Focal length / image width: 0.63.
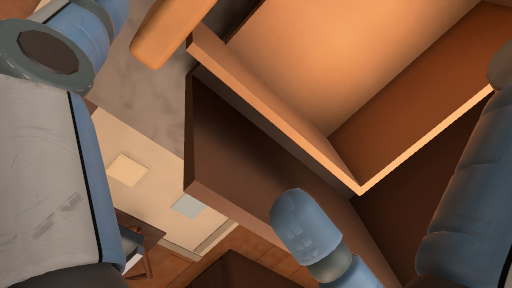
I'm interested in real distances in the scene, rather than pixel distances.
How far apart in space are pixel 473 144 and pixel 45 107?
3.17 inches

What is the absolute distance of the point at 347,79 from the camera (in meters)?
0.244

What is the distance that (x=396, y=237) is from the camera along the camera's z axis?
0.295m

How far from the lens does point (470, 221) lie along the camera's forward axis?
1.99 inches

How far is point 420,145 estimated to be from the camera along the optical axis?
0.673 feet

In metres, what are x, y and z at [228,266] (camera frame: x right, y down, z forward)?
(-0.141, 0.627, 1.675)

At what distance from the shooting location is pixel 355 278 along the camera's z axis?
0.125m

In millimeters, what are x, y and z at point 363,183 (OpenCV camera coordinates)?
(71, 26, 215)

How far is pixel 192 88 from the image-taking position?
230 millimetres

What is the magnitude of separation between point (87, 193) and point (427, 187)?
0.308 metres

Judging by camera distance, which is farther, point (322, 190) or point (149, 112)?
point (322, 190)

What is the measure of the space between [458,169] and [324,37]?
17.9 centimetres

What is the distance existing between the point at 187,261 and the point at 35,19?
181.7 cm

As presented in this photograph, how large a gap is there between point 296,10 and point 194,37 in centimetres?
8.4

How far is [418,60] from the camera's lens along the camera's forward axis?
9.51 inches

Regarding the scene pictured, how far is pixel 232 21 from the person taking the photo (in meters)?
0.252

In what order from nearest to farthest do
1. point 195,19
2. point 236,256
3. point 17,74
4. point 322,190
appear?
point 17,74
point 195,19
point 322,190
point 236,256

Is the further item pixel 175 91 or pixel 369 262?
pixel 175 91

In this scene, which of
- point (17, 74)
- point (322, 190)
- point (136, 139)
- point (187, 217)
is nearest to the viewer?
point (17, 74)

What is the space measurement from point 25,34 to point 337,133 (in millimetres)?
225

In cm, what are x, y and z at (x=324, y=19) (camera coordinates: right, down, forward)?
(4.6, -8.3, 21.8)

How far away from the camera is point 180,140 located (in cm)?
29.9

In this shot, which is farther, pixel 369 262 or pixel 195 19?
pixel 369 262
